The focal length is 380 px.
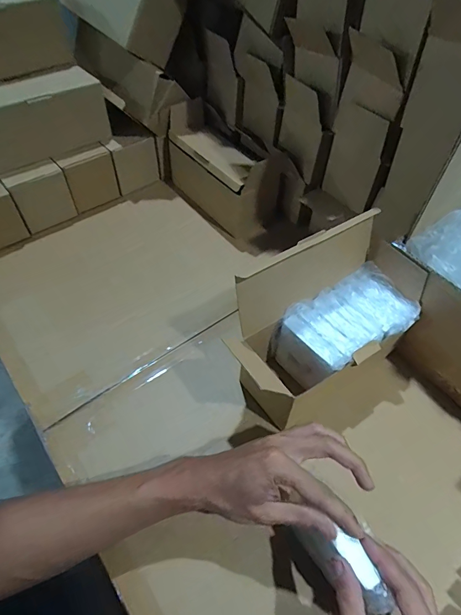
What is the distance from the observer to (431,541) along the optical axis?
1.311 feet

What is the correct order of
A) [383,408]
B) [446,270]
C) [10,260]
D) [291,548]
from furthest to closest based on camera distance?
1. [10,260]
2. [383,408]
3. [446,270]
4. [291,548]

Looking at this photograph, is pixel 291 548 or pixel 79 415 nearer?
pixel 291 548

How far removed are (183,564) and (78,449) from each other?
0.176m

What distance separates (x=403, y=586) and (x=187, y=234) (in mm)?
578

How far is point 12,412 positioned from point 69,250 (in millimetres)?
785

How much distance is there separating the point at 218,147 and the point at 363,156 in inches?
9.66

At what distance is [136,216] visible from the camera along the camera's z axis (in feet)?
2.318

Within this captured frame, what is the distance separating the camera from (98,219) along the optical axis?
0.695 meters

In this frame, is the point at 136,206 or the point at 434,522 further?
the point at 136,206

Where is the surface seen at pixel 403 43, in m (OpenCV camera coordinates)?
(0.190, -0.289, 0.414)

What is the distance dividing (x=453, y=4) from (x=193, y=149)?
1.286 feet

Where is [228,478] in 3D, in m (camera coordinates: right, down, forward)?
(-0.002, 0.154, 0.340)

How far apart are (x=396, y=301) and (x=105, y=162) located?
1.789 ft

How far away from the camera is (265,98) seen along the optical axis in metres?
0.679

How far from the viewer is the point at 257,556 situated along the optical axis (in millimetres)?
384

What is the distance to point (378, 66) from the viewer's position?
45.4 centimetres

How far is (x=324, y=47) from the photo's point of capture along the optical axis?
0.503 m

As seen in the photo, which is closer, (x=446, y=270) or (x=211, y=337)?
(x=446, y=270)

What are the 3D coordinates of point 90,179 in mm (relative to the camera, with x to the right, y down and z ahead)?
(-251, -230, 676)

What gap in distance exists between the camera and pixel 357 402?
1.610 feet

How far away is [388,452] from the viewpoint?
17.94 inches

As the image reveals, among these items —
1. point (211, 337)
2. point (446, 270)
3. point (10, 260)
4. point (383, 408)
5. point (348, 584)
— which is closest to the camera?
point (348, 584)
